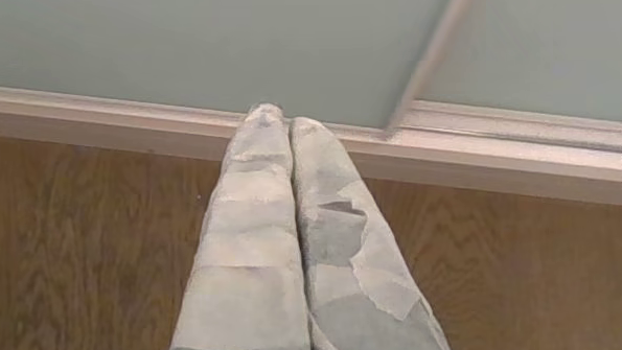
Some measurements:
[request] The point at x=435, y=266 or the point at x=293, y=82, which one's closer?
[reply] The nearer one is the point at x=293, y=82.
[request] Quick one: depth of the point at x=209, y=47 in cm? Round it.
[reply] 63 cm, roughly.
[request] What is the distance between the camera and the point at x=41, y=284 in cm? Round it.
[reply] The point at x=41, y=284 sits about 72 cm away.
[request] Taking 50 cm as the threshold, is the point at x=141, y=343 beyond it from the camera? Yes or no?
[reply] yes
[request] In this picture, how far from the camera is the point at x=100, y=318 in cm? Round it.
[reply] About 72 cm.
